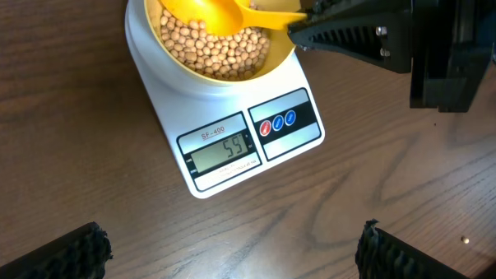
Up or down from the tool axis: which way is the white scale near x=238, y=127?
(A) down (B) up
(A) down
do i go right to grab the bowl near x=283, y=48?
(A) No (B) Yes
(B) Yes
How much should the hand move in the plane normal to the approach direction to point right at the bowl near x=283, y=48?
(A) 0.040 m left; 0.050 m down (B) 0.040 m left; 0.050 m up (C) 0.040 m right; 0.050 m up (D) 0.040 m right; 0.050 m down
(C) 0.040 m right; 0.050 m up
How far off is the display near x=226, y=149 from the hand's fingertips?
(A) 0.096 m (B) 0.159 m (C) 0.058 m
(B) 0.159 m
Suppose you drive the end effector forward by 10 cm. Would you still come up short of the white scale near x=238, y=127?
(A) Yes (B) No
(A) Yes
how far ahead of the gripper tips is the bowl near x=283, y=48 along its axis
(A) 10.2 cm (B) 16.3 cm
(B) 16.3 cm
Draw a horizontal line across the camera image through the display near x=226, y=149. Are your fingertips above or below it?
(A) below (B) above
(A) below
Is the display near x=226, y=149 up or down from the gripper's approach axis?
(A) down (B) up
(A) down
